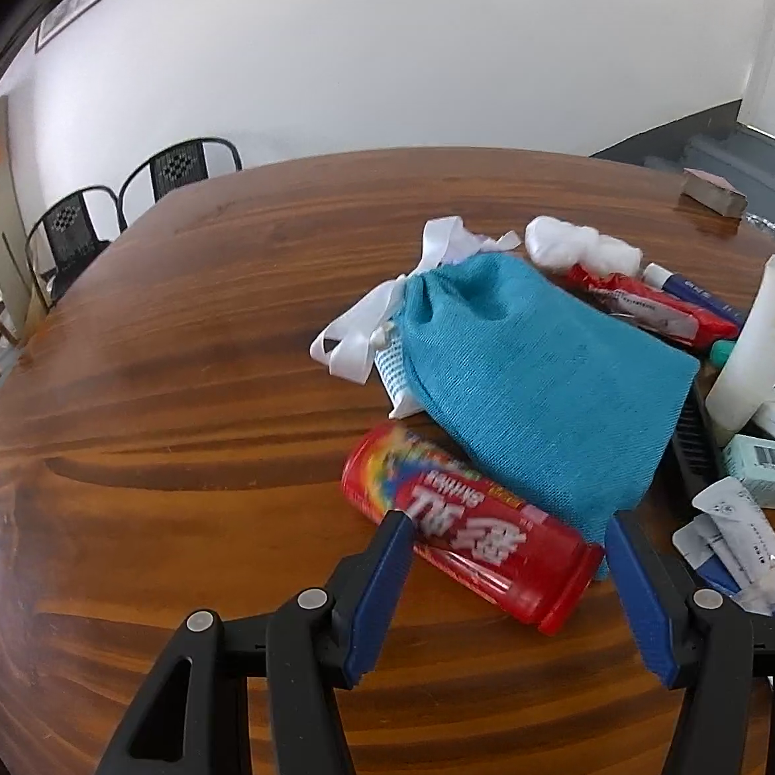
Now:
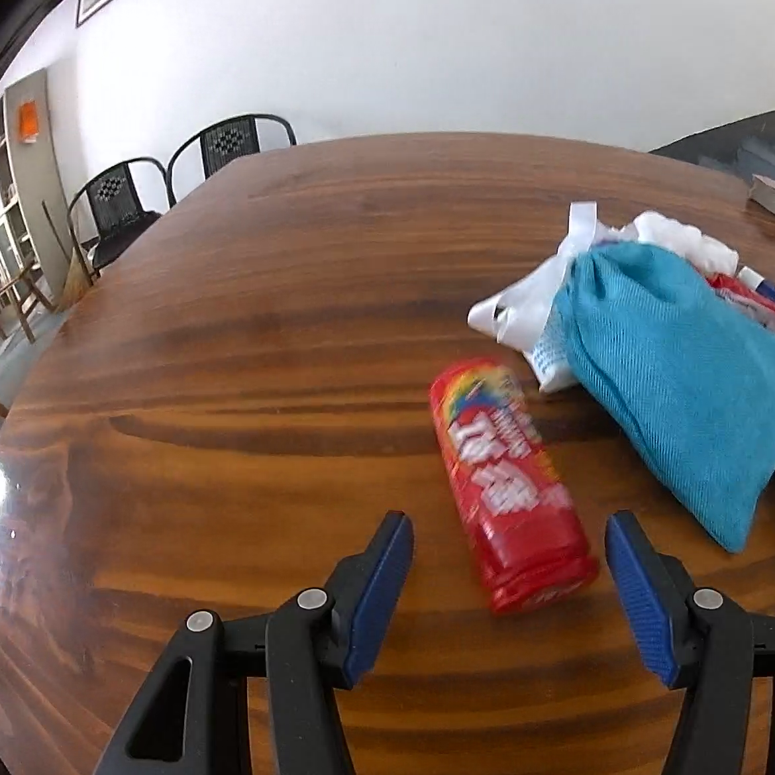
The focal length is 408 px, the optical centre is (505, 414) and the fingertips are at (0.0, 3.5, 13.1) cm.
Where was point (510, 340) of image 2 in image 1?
[338, 371]
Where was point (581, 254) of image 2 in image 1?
[417, 275]
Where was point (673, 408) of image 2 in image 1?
[508, 428]
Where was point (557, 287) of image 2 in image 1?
[382, 312]
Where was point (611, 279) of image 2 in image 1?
[437, 299]
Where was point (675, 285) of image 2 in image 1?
[510, 296]
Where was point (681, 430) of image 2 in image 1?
[520, 451]
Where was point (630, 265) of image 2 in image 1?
[467, 280]
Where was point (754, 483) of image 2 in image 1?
[616, 505]
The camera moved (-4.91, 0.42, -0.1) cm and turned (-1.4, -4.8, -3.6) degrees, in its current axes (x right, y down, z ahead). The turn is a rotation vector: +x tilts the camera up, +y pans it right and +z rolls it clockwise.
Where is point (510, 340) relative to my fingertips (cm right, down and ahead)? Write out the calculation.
Same point in image 1: (338, 371)
Lens distortion: small
With the camera's turn undone = (338, 371) rotated by (1.4, 4.8, 3.6) degrees = (379, 353)
Parallax in x = 379 - 510 = -131 px
Pixels from centre = 379 - 505 = -126 px
Depth = (focal length * move right - pixels from centre * move ahead) / parallax = (408 * (-4.91) - (-126) * (-0.1)) / (-131) = (-2003.28 - 12.6) / (-131) = -2015.88 / (-131) = 15.4 cm
Right of the camera = (x - centre x) * depth / focal length = (510 - 505) * 15.4 / 408 = 0.2 cm
Down from the camera = (y - centre y) * depth / focal length = (340 - 414) * 15.4 / 408 = -2.8 cm
From the fingertips = (right, down, depth) - fingertips = (0.2, -2.8, 15.4) - (0.0, 3.5, 13.1) = (0.2, -6.3, 2.3) cm
If I closed now, would that point be between the fingertips? no
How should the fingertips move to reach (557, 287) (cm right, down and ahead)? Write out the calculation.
Same point in image 1: (382, 312)
Lens distortion: small
With the camera's turn undone = (382, 312) rotated by (1.4, 4.8, 3.6) degrees = (425, 297)
Parallax in x = 425 - 557 = -132 px
Pixels from centre = 425 - 505 = -80 px
Depth = (focal length * move right - pixels from centre * move ahead) / parallax = (408 * (-4.91) - (-80) * (-0.1)) / (-132) = (-2003.28 - 8) / (-132) = -2011.28 / (-132) = 15.2 cm
Right of the camera: about 2.0 cm
Down from the camera: about -4.9 cm
From the fingertips = (right, down, depth) - fingertips = (2.0, -4.9, 15.2) - (0.0, 3.5, 13.1) = (2.0, -8.4, 2.1) cm
If I closed now, would that point be between the fingertips? no
